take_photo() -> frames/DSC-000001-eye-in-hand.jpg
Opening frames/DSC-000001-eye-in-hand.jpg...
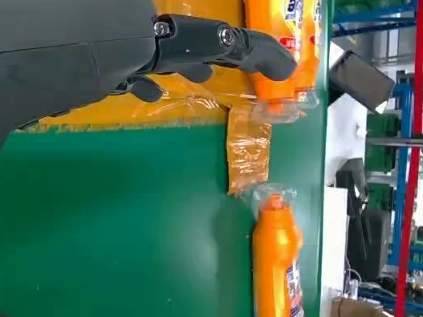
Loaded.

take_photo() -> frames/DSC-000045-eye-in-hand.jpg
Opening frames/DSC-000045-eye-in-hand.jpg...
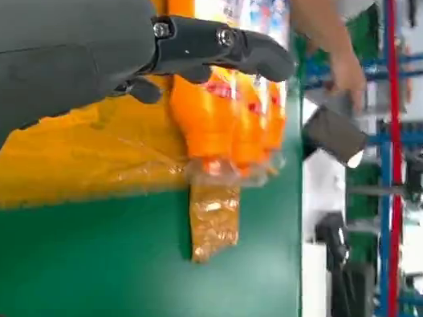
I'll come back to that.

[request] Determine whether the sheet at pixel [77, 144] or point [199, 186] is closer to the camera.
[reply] Closer: the sheet at pixel [77, 144]
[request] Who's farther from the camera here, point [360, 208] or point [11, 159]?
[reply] My answer is point [360, 208].
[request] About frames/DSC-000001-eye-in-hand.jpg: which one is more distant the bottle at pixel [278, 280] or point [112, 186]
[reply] That's the bottle at pixel [278, 280].
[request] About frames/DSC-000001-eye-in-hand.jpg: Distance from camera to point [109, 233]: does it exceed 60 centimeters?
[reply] nope
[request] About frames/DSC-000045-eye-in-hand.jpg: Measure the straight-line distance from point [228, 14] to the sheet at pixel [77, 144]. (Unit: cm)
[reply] Straight line: 20.7 centimeters.
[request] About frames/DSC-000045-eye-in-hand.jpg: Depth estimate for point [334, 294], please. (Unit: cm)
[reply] Roughly 102.6 centimeters from the viewpoint.
